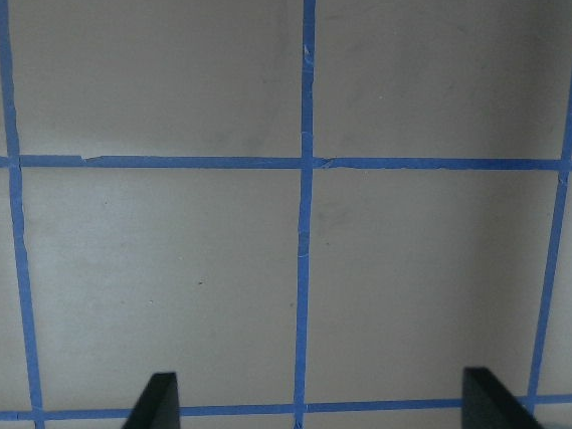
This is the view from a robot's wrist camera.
Say the depth of the surface at (5, 423).
43.6 centimeters
What's the z-distance of the surface at (222, 172) from the camera?
40.5 centimeters
Estimate, in the real 3D scene, the distance from the surface at (222, 172) to the surface at (152, 199).
6.5 centimeters
Where along the depth axis is the surface at (152, 199), counting from the camera?
40.5 centimeters
Is distance camera to the surface at (261, 28) smaller than 50 centimeters? Yes or no?
yes
